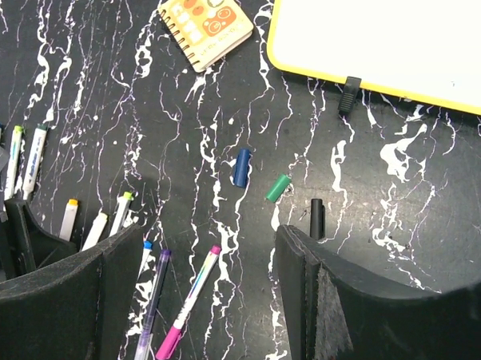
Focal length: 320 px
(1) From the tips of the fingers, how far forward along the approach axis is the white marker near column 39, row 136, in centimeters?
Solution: 25.6 centimeters
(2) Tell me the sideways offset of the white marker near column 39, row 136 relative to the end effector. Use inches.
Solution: 9.6 inches left
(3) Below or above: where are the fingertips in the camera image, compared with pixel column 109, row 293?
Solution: above
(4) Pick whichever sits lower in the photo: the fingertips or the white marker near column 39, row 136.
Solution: the fingertips
